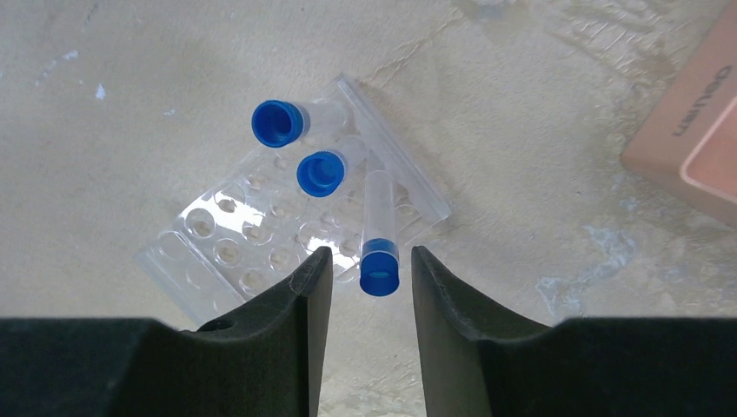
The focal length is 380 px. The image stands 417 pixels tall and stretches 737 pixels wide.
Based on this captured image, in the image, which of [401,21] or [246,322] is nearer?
[246,322]

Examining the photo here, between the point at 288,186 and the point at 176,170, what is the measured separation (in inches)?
2.43

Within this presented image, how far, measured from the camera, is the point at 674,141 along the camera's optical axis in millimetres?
156

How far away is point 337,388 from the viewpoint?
23.3cm

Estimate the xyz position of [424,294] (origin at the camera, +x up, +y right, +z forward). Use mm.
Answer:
(-22, 13, 102)

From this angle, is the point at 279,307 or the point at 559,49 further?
the point at 559,49

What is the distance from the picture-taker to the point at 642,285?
8.02 inches

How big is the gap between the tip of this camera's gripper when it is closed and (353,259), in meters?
0.062

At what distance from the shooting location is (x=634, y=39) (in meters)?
0.173

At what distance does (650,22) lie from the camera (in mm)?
171

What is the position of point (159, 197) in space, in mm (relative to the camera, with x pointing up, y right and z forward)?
(9, -119, 207)

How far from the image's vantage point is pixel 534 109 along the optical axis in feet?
0.602

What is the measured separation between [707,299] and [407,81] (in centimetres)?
20.1

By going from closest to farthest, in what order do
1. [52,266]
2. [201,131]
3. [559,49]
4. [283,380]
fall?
1. [283,380]
2. [559,49]
3. [201,131]
4. [52,266]

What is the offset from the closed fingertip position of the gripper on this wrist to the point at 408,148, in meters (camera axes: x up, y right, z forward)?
(0.048, 0.019, 0.042)

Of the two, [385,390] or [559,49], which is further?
[385,390]

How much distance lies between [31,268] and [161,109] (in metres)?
0.132

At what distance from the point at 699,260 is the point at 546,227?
84mm

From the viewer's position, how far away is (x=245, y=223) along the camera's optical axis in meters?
0.208

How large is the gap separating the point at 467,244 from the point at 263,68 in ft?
0.454

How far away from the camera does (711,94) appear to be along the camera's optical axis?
0.492ft

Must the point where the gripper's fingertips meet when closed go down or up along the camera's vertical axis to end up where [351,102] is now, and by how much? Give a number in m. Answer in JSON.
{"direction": "up", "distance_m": 0.071}

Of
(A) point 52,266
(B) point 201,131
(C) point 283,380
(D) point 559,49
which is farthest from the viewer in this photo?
(A) point 52,266

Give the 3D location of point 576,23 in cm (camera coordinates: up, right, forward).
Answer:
(8.9, 9.3, 17.2)

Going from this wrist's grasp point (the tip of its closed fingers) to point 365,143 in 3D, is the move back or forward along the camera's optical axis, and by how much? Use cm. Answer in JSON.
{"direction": "forward", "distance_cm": 4.2}

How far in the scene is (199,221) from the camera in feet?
0.687
